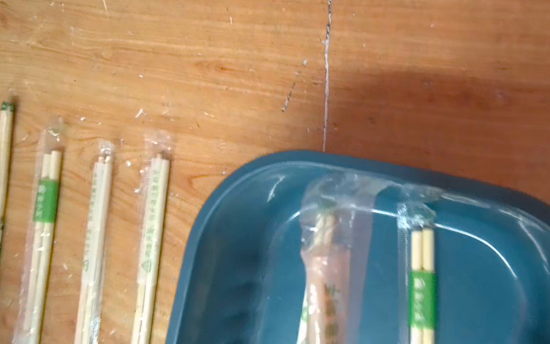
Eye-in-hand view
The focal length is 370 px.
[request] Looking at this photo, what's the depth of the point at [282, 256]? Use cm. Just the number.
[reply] 21.2
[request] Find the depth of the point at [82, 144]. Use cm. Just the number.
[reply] 27.9
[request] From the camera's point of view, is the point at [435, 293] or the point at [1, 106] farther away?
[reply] point at [1, 106]
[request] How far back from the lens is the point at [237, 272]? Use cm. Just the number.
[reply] 20.0
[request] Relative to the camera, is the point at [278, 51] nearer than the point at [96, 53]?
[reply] Yes
